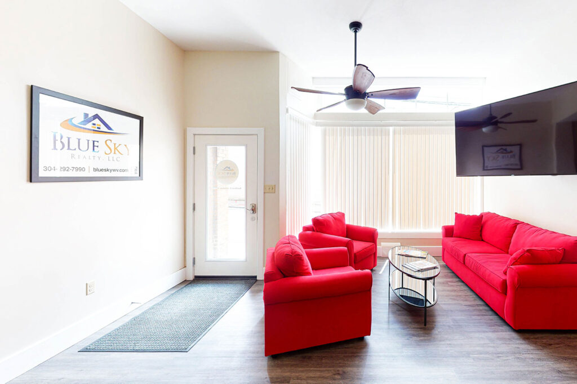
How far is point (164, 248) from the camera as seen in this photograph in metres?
3.29

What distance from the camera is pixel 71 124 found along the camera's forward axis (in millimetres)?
2139

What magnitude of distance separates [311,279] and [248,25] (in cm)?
292

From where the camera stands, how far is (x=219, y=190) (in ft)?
12.0

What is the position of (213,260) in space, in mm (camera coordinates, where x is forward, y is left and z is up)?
(3691, 1071, -982)

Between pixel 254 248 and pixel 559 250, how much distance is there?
127 inches

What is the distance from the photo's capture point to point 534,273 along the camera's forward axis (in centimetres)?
225

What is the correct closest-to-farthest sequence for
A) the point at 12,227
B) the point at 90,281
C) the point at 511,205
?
the point at 12,227
the point at 90,281
the point at 511,205

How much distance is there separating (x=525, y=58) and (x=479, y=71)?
759 mm

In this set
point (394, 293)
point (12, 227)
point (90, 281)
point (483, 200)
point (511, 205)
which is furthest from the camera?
point (483, 200)

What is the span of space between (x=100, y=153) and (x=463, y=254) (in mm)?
4255

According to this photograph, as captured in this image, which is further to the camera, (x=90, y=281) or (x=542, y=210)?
(x=542, y=210)

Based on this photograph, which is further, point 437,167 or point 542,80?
point 437,167

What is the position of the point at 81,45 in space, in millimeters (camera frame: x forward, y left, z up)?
(2238, 1796, 1277)

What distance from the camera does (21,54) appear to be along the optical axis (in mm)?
1827

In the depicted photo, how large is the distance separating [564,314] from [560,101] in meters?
2.03

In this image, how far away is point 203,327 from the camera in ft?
8.04

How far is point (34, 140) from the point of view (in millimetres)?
1892

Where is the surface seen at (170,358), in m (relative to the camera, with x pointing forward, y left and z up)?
(2.01, 0.92, -1.31)

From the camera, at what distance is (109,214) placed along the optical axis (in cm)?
253

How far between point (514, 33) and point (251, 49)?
333 cm

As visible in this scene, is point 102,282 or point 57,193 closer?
point 57,193

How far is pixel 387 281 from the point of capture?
351 cm
